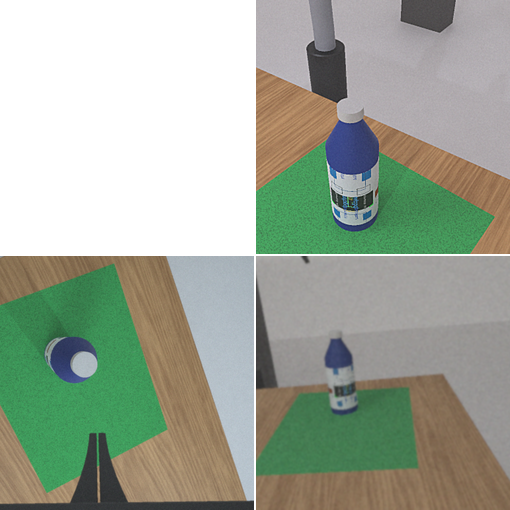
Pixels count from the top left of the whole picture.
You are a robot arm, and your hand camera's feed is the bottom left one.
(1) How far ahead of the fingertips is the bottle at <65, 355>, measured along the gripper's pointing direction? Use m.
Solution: 0.178 meters
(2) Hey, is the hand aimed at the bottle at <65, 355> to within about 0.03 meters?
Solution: No
